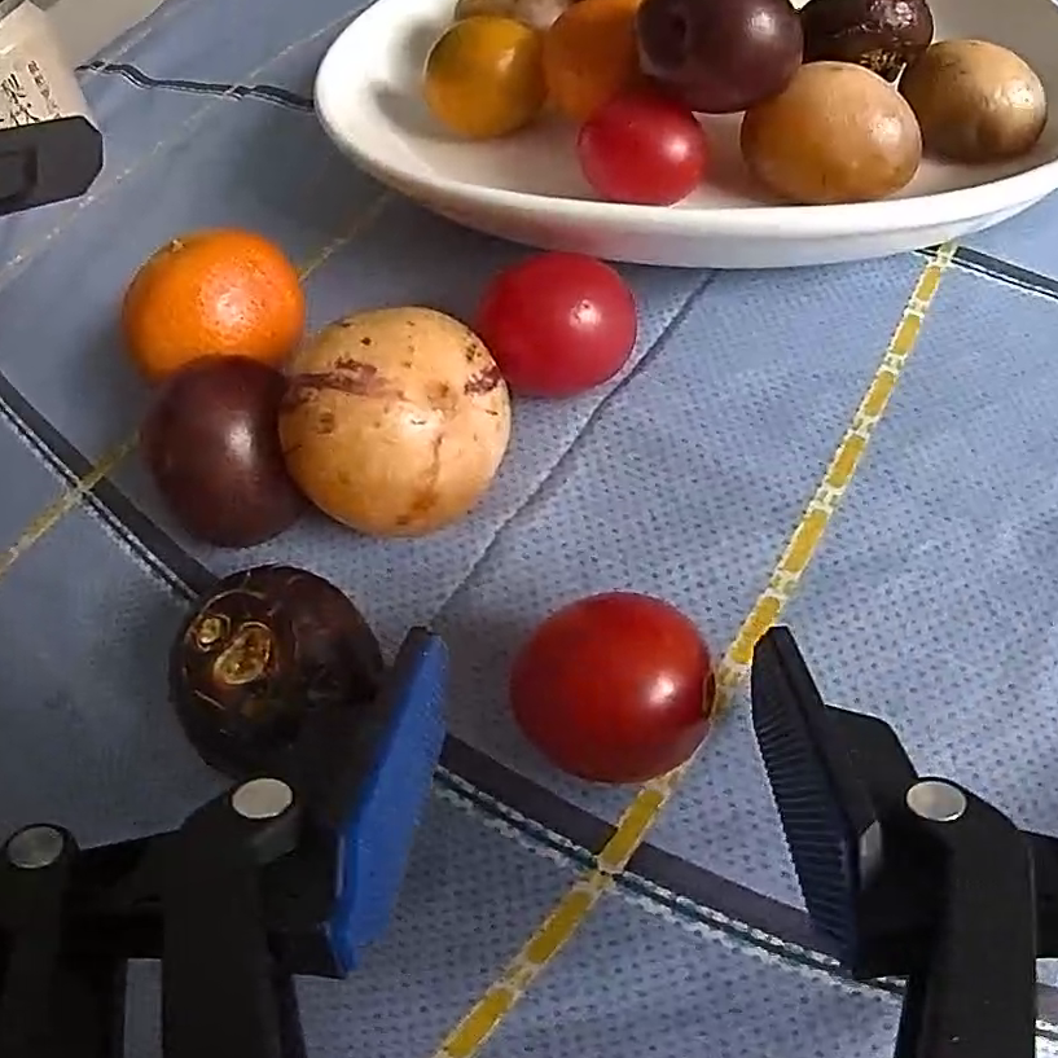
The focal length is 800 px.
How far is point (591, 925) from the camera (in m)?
0.11
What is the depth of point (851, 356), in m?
0.17
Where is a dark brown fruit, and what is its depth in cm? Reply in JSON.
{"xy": [213, 448], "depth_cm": 13.9}
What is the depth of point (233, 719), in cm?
11.4
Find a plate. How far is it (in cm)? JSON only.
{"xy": [522, 168], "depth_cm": 21.6}
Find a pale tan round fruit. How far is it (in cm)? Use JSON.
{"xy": [393, 420], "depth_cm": 13.2}
